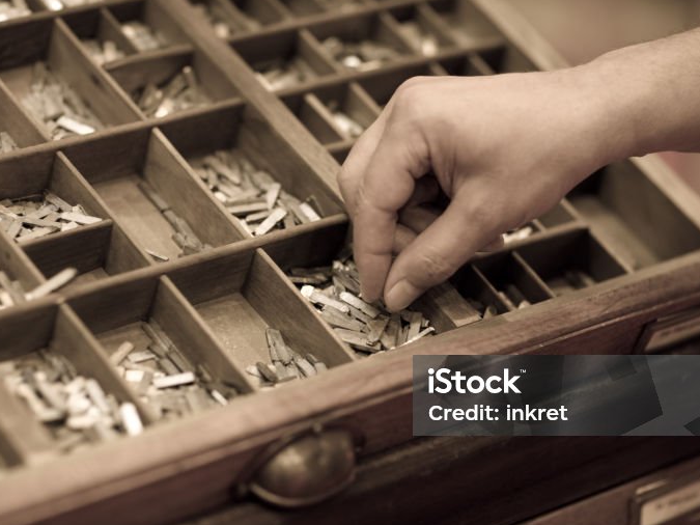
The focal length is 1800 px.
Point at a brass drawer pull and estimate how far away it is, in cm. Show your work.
Location: (304, 467)
Opposite edges: (238, 494), (362, 444)
Apparent size = √((362 - 238)² + (494 - 444)²) = 134 px
Actual size ≈ 7.5 cm
Depth = focal length × actual size / apparent size = 1800 × 7.5 / 134 = 100.7 cm
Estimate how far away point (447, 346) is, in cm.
105.9
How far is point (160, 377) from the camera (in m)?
1.062
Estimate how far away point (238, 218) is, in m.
1.160
